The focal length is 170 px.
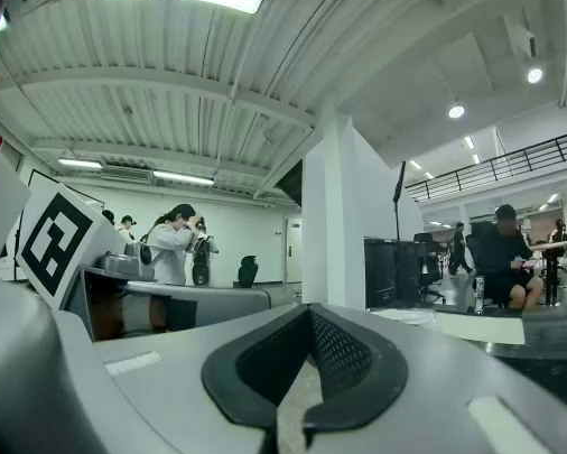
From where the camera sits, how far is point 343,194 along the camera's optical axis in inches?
51.22

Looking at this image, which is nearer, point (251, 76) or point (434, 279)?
point (251, 76)

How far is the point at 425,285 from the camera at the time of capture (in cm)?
208.8

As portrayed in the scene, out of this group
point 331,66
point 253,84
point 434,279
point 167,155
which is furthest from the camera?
point 167,155

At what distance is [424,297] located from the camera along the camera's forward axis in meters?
2.120

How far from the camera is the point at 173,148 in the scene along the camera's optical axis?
2.711 meters

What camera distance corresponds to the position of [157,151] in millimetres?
2678

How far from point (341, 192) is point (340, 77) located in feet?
4.210

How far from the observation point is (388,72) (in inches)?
37.94

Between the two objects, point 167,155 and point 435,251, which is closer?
point 435,251

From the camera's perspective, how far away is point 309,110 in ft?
6.091

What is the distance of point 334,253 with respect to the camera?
4.354ft

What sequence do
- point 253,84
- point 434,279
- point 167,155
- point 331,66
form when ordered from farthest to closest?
point 167,155, point 434,279, point 253,84, point 331,66

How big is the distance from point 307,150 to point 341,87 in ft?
3.316

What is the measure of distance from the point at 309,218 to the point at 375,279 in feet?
3.713

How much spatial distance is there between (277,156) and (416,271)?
2954 mm

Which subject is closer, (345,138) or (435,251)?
(345,138)

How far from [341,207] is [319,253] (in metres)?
0.978

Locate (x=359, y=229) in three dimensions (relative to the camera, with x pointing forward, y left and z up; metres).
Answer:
(1.313, -0.625, -0.021)

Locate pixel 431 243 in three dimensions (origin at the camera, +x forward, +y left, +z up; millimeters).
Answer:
(2041, -2295, -281)

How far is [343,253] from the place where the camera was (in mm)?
1228

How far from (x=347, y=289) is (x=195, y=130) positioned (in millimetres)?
2892

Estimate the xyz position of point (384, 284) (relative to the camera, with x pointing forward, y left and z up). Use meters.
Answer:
(1.542, -1.053, -0.617)
